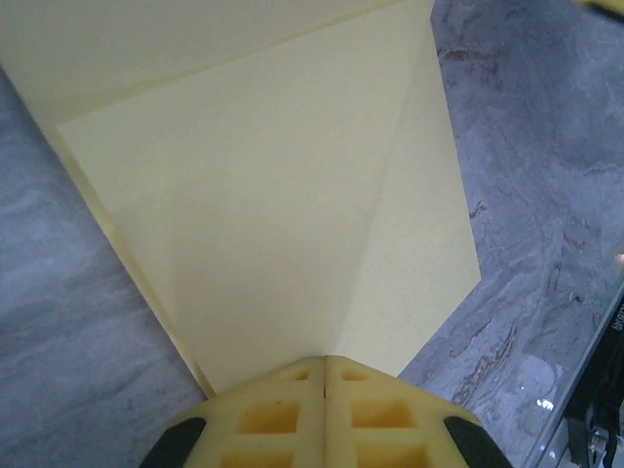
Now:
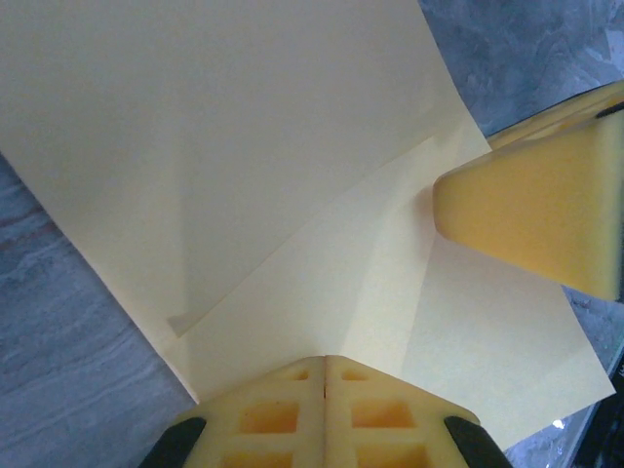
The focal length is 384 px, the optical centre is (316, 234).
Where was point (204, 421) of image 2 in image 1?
on the gripper
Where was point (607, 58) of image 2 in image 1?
out of view
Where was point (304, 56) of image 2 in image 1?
out of view
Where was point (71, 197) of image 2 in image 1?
out of view
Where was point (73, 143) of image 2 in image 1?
out of view
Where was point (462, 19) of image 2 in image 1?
out of view
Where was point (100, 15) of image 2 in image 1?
out of view
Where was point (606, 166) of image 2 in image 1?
out of view
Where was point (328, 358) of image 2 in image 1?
on the gripper
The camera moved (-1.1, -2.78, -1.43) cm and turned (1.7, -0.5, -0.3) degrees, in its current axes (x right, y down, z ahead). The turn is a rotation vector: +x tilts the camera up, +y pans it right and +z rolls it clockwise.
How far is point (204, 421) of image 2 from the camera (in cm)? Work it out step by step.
Same point in image 1: it moves with the camera, so can't triangulate
Estimated depth: about 6.3 cm
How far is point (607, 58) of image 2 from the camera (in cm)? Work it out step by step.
Same point in image 1: out of view, so can't triangulate
Estimated depth: about 20.0 cm
